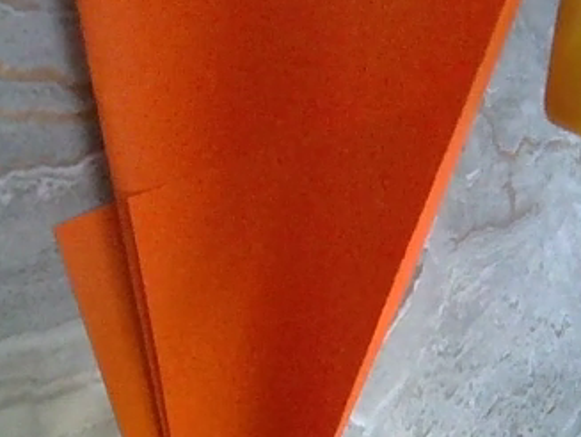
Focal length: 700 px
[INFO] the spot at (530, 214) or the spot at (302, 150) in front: spot at (302, 150)
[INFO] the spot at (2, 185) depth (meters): 0.066
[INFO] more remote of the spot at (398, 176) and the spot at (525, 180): spot at (525, 180)
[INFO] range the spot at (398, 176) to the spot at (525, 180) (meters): 0.102
